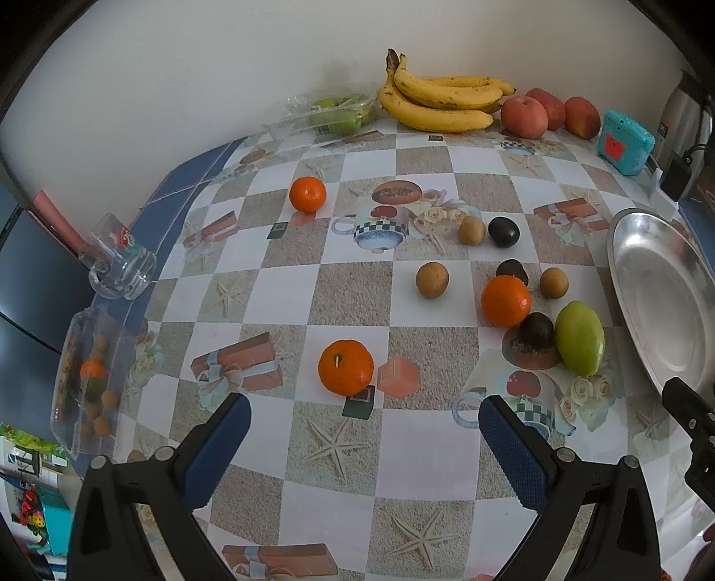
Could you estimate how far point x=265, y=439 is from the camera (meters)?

Somewhere near 0.186 meters.

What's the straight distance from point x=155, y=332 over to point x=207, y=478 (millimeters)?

About 285 millimeters.

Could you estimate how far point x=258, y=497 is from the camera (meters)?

About 0.165 meters.

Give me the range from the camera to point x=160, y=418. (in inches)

8.3 inches.

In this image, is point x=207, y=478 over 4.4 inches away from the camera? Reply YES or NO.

NO

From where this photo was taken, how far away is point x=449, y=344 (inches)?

Looks like 7.6 inches.

